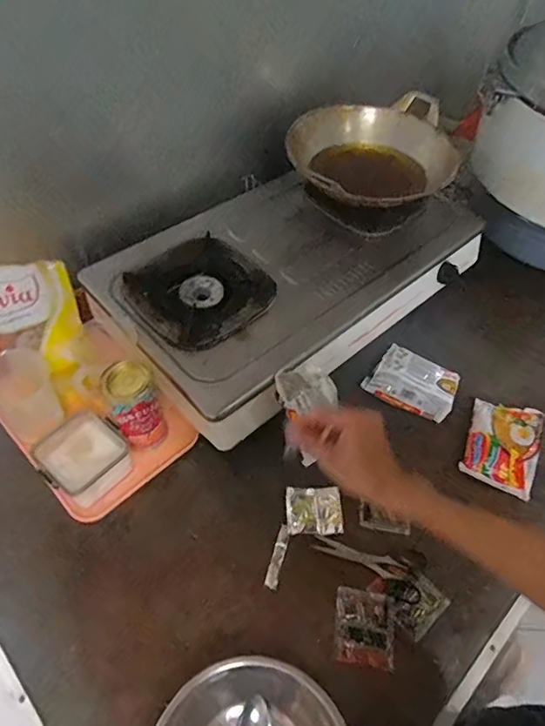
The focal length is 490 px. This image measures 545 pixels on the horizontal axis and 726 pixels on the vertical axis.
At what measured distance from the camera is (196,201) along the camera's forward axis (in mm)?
964

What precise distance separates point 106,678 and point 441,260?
0.870 metres

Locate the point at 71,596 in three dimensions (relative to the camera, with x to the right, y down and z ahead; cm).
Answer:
(-25.9, 30.2, 63.0)

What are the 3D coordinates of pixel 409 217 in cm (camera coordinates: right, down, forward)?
(26.6, -28.3, 94.7)

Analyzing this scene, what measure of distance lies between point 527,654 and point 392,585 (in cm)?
19.0

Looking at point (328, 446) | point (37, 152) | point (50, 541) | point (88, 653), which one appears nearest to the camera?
point (328, 446)

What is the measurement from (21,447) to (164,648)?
14.26 inches

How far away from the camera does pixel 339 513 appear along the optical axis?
71.2 centimetres

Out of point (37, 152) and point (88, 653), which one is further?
point (37, 152)

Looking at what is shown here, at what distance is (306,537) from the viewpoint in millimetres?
685

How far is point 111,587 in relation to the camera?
63.7 centimetres

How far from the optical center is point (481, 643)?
24.41 inches

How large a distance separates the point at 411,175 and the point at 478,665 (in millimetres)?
841

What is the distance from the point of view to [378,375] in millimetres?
847

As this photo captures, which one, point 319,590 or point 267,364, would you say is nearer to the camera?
point 319,590

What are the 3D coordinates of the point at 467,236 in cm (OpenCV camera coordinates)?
(39.5, -25.7, 98.9)

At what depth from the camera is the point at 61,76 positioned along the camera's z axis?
2.742 feet

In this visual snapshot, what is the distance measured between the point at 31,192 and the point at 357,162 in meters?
0.614

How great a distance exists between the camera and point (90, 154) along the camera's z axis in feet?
2.955

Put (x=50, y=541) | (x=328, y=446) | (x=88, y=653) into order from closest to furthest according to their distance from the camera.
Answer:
(x=328, y=446) < (x=88, y=653) < (x=50, y=541)

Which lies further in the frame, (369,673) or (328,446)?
(369,673)

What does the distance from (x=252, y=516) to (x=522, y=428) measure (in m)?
0.453

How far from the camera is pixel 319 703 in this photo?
1.711ft
